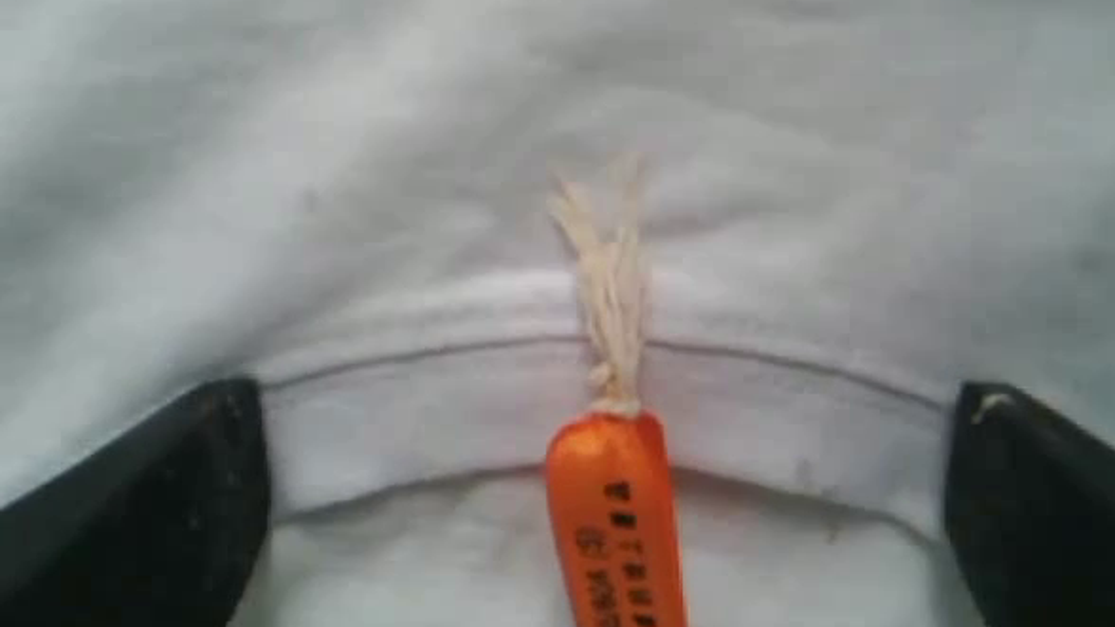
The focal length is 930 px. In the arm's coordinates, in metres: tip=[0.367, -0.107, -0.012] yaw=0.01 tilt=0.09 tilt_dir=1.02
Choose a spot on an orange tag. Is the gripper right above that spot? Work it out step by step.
Orange tag: at (619, 593)
Where the gripper would land: (616, 448)
Error right in the image: about 0.000 m
Error up in the image: about -0.013 m
Image right, in the arm's axes = (cos(yaw), sin(yaw)) = (cos(0.01), sin(0.01)) = (1.000, 0.010)
Image up, in the arm's axes = (-sin(yaw), cos(yaw)) = (-0.010, 1.000)
Move = error right * image right + error up * image up = 0.000 * (1.000, 0.010) + (-0.013) * (-0.010, 1.000) = (0.000, -0.013) m
Goal = tip + move = (0.367, -0.107) + (0.000, -0.013) = (0.367, -0.120) m
Length of the move = sqrt(0.000^2 + (-0.013)^2) = 0.013 m
Lined up (within 0.02 m)? 0.013 < 0.02, so yes
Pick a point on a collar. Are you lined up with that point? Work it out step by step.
Collar: at (797, 413)
Where the gripper would land: (616, 448)
Error right in the image: about 0.023 m
Error up in the image: about 0.003 m
Image right, in the arm's axes = (cos(yaw), sin(yaw)) = (cos(0.01), sin(0.01)) = (1.000, 0.010)
Image up, in the arm's axes = (-sin(yaw), cos(yaw)) = (-0.010, 1.000)
Move = error right * image right + error up * image up = 0.023 * (1.000, 0.010) + 0.003 * (-0.010, 1.000) = (0.023, 0.003) m
Goal = tip + move = (0.367, -0.107) + (0.023, 0.003) = (0.390, -0.104) m
Length of the move = sqrt(0.023^2 + 0.003^2) = 0.023 m
Lined up (within 0.02 m)? 0.023 >= 0.02, so no
